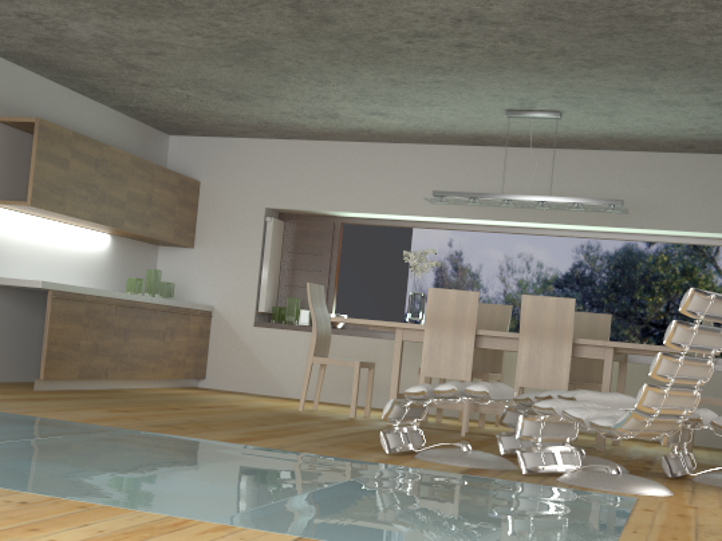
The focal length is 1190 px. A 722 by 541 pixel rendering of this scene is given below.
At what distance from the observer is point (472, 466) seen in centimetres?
610

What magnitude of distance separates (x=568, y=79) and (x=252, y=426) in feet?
10.2

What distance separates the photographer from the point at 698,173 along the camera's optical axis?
34.1 feet

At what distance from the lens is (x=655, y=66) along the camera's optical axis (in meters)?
7.59

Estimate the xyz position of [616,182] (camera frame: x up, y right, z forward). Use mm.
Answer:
(749, 2186, 10570)

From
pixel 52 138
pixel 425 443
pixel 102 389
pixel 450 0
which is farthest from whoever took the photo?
pixel 102 389

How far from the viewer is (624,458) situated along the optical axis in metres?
7.87

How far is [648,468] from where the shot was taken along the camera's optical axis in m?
7.31

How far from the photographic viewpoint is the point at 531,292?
11102 millimetres

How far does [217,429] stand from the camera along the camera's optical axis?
6.79m

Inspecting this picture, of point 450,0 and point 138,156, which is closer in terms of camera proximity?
point 450,0

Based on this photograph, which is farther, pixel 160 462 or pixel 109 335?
pixel 109 335

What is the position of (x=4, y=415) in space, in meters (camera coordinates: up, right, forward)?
(-0.78, -1.91, 6.19)

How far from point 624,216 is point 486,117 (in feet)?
5.76

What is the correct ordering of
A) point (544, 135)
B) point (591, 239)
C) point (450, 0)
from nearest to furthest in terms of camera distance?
point (450, 0) → point (544, 135) → point (591, 239)

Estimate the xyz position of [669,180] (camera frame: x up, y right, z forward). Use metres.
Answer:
(0.76, 2.60, 10.46)

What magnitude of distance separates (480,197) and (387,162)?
201 centimetres

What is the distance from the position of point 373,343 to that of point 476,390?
4.93 m

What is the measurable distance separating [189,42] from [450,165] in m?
3.70

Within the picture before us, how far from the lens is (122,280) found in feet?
35.9

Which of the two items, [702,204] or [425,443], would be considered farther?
[702,204]

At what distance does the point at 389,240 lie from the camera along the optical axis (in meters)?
11.5

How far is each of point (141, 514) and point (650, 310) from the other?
8036mm
